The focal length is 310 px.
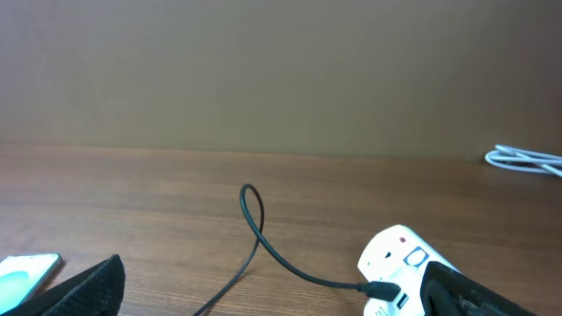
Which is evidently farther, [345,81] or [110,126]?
[110,126]

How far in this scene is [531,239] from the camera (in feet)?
1.268

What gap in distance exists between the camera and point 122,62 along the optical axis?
59.9 cm

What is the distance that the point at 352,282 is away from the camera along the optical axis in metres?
0.327

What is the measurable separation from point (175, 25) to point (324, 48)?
0.272 m

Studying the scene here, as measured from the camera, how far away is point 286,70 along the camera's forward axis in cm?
57.0

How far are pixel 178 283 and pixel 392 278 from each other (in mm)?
217

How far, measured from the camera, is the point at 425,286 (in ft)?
0.308

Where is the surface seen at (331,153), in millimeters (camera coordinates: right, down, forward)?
(101, -9, 631)

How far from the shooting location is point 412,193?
48.7cm

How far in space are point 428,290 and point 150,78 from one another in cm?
63.0

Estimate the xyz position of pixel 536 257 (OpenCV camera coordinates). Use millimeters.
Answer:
(295, 115, 359)

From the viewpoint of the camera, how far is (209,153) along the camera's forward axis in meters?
0.642

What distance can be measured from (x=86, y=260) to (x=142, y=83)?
37.7 cm

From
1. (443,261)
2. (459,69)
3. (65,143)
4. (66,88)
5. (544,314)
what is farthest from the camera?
(65,143)

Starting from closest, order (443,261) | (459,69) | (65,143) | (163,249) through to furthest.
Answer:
(443,261) < (163,249) < (459,69) < (65,143)

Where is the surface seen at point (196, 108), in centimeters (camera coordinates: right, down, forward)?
(-17.1, -10.1, 62.2)

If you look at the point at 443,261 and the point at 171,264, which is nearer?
the point at 443,261

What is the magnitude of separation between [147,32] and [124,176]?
27.0 cm

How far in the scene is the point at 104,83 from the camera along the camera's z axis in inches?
24.50

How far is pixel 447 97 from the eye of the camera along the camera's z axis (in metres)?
0.557

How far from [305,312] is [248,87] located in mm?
421

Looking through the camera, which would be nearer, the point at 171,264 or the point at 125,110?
the point at 171,264
